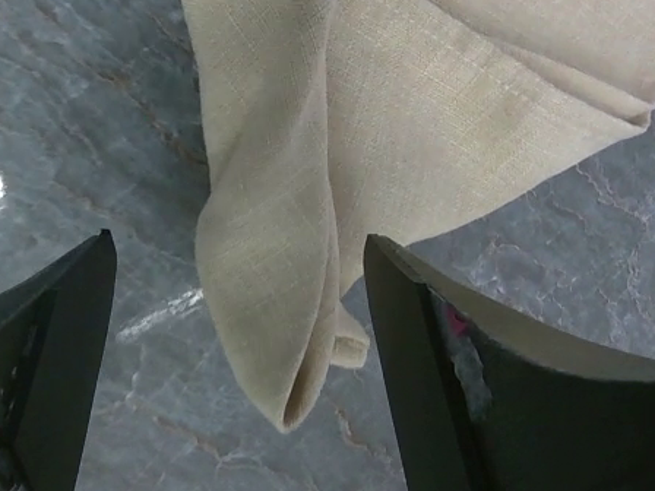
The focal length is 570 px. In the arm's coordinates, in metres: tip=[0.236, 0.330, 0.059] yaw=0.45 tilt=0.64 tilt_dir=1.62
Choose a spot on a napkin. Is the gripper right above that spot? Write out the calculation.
Napkin: pixel (285, 301)
Spot straight below the gripper: (225, 230)
Gap right in the picture: about 0.015 m
Gap up in the picture: about -0.019 m
Picture right, in the arm's axes = (cos(yaw), sin(yaw)) = (cos(0.45), sin(0.45)) = (0.900, 0.435)
Picture up, in the arm's axes = (-sin(yaw), cos(yaw)) = (-0.435, 0.900)
Move = gap right * picture right + gap up * picture up = 0.015 * (0.900, 0.435) + (-0.019) * (-0.435, 0.900) = (0.022, -0.011) m
Goal = tip + move = (0.236, 0.330) + (0.022, -0.011) = (0.258, 0.319) m
Distance to move = sqrt(0.022^2 + (-0.011)^2) = 0.025 m
Lined up (within 0.02 m)? 0.025 >= 0.02, so no
